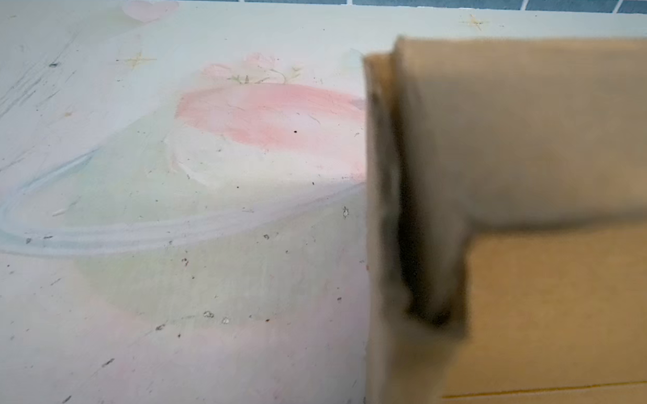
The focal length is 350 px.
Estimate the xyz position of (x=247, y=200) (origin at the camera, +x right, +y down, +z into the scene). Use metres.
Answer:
(-0.044, 0.000, 0.228)

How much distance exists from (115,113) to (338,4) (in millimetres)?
277

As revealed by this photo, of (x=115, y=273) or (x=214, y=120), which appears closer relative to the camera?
(x=115, y=273)

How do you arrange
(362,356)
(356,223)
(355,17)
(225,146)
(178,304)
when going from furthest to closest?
(355,17) → (225,146) → (356,223) → (178,304) → (362,356)

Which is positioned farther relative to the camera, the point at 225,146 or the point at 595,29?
the point at 595,29

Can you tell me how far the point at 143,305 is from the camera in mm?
187

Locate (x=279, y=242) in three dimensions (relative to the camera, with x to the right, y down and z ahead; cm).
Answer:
(-2.3, 2.2, 20.5)

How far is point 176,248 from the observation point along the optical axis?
20.8 centimetres

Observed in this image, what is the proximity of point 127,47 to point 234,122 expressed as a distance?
0.148 meters

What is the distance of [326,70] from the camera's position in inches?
12.57

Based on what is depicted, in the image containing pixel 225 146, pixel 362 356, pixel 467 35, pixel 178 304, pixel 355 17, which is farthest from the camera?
pixel 355 17

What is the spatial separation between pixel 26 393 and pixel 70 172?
0.424ft

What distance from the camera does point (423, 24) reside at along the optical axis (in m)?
0.375

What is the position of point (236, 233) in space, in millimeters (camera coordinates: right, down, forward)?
(-48, 18, 212)

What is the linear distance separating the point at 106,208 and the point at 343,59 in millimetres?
216

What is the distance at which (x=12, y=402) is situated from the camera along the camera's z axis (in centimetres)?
16.5

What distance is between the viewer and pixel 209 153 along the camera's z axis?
10.10 inches

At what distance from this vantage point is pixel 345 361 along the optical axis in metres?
0.160

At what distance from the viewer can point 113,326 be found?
18.2 centimetres

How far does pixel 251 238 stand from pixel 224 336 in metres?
0.053

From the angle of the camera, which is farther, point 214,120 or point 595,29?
point 595,29

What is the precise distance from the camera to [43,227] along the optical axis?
0.734 feet

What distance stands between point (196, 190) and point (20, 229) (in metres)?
0.091
